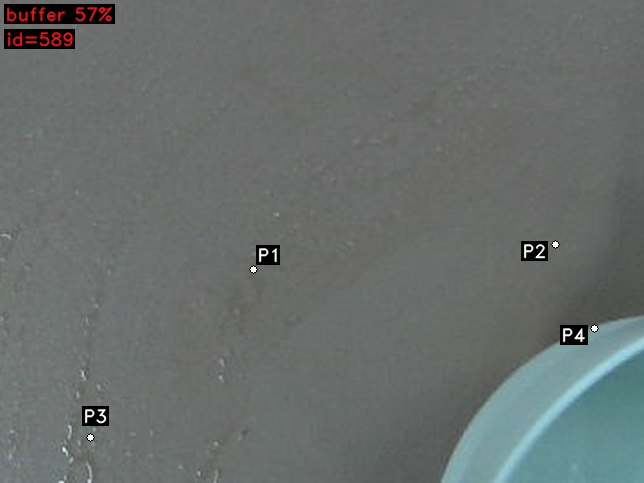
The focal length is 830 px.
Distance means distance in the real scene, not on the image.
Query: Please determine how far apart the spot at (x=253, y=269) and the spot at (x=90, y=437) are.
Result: About 2.3 inches.
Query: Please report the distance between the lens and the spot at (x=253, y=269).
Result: 8.0 inches from the camera.
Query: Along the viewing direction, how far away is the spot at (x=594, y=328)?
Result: The camera is 7.8 inches from the spot at (x=594, y=328).
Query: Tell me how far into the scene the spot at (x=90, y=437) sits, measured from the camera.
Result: Its depth is about 8.3 inches.
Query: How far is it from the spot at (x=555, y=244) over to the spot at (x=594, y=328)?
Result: Around 0.9 inches, point to point.
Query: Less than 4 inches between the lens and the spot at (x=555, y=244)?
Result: no
